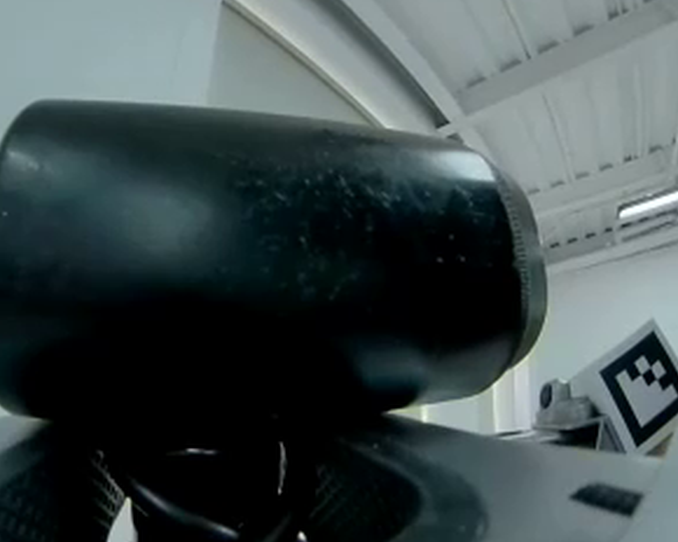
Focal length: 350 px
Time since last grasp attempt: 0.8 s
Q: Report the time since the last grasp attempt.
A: 0.8 s
Q: Which is more close to camera, pixel (64, 80) or pixel (176, 134)?
A: pixel (176, 134)
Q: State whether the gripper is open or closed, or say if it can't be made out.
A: Can't be made out
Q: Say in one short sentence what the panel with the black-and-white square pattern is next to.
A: The patterned panel is next to a small grey device at the right.
Q: Say how far pixel (64, 80) is from the spot located at (251, 260). A rough figure will do. Write numbers in words.
A: twenty-six inches
Q: Does the spot located at (251, 260) lie beyond 4.1 inches of the camera?
A: no
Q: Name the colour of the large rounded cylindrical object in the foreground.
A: Black
